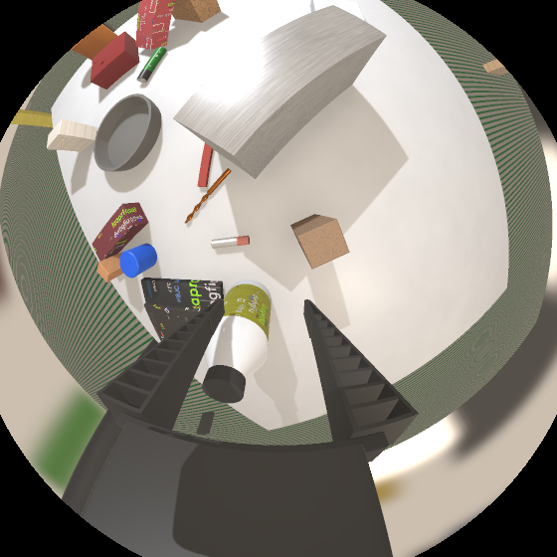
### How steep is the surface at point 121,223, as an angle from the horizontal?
0°.

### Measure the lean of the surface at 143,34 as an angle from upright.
37°.

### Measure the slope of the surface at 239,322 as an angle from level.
88°.

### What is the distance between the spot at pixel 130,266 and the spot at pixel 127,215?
6.1 cm.

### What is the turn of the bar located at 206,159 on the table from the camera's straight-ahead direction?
8°.

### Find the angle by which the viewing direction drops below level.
69°.

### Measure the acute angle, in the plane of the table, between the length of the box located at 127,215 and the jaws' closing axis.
28°.

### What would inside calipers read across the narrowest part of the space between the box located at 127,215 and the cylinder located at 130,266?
1.8 cm.

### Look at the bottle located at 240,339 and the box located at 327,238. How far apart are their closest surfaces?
6.6 cm.

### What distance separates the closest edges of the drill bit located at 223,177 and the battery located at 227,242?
3.7 cm.

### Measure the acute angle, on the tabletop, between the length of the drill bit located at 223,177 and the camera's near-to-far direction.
44°.

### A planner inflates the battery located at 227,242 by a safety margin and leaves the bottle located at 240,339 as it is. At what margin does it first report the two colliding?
4.4 cm.

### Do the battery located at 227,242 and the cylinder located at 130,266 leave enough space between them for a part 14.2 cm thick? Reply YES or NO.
NO.

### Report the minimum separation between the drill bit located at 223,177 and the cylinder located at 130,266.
6.1 cm.

